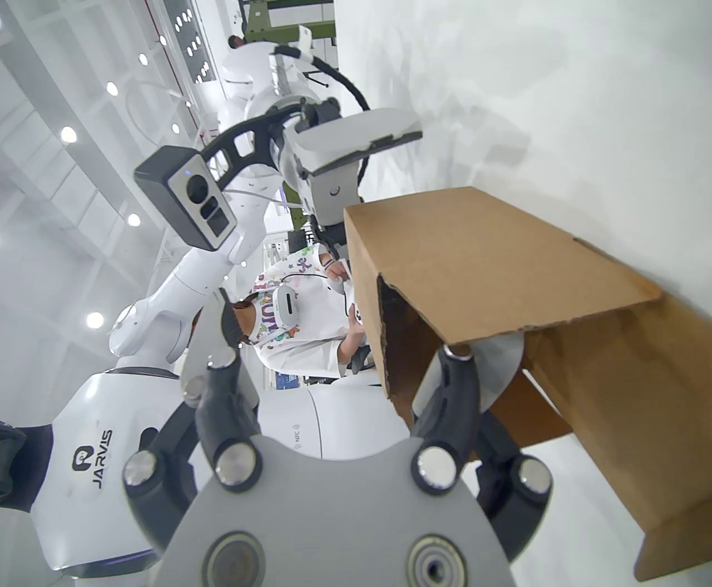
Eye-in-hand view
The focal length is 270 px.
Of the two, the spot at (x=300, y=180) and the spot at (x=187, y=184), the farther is the spot at (x=300, y=180).
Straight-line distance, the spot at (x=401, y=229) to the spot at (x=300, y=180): 12 centimeters.
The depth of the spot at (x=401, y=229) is 11 centimeters.
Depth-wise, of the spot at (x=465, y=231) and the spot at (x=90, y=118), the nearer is the spot at (x=465, y=231).
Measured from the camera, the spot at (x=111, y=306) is 431 centimeters away.
